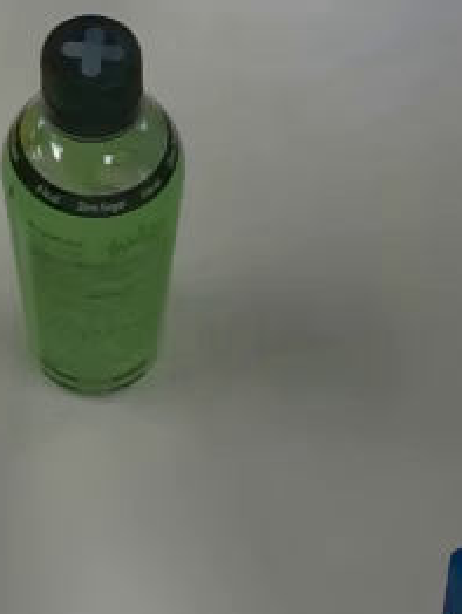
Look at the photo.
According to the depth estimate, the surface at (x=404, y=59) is 0.55 m from the camera.
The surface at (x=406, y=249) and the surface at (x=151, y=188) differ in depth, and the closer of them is the surface at (x=151, y=188).
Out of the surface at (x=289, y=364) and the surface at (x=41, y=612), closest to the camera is the surface at (x=41, y=612).
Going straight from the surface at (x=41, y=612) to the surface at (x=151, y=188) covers 0.20 m.
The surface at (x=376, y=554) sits 0.42 m from the camera.
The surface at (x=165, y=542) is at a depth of 0.41 m.
